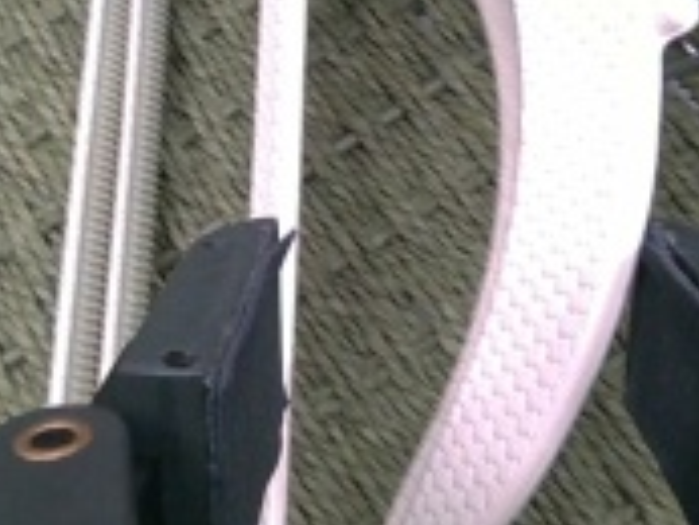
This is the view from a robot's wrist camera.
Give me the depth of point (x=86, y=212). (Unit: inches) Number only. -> 8.0
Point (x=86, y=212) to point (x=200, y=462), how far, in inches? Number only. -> 5.5
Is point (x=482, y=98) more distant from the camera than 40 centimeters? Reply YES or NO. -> NO
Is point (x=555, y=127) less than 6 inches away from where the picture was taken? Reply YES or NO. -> YES
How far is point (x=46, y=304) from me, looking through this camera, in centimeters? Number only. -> 20.1
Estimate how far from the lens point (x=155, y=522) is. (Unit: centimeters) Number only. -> 7.5
